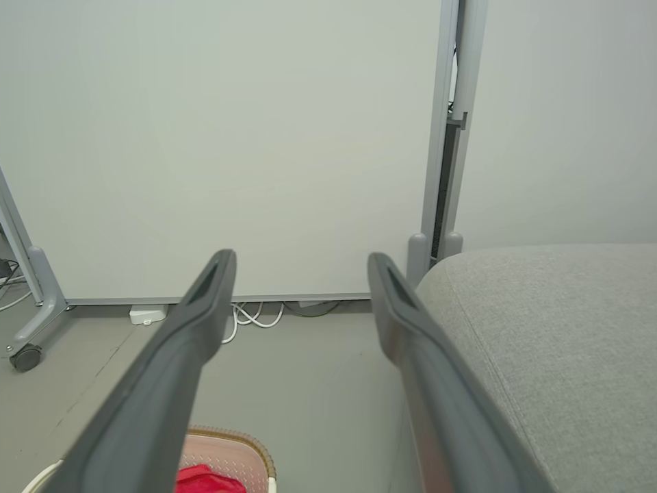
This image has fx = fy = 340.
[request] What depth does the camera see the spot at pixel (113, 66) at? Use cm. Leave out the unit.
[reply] 61.1
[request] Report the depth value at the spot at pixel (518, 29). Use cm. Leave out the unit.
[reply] 59.9
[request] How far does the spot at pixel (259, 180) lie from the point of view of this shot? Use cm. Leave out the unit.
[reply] 72.2
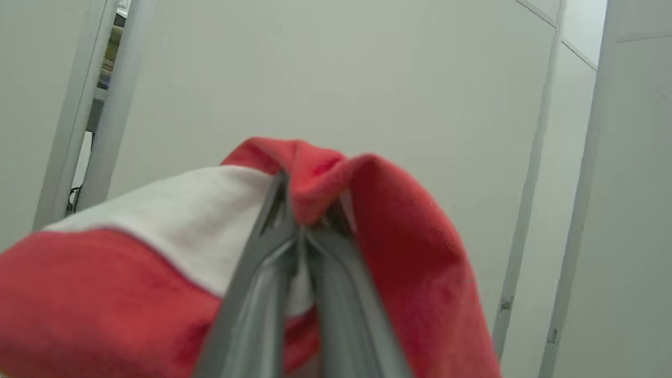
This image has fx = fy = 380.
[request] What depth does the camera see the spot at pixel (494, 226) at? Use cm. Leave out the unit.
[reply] 107.4
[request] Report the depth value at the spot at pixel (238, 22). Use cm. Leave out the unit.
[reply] 55.9
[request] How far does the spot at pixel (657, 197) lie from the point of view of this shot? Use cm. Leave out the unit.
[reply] 78.6
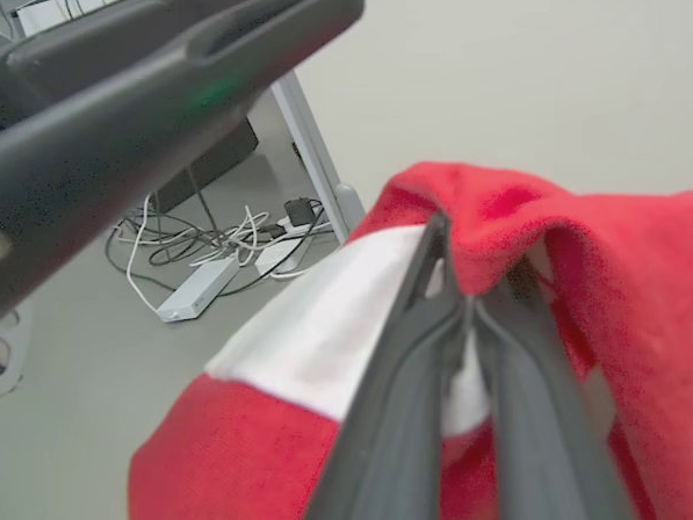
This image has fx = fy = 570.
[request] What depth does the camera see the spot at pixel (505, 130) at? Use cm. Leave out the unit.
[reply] 72.0
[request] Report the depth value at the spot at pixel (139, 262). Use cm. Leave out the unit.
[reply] 173.3
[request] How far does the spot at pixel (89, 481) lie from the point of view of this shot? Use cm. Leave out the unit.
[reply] 101.4
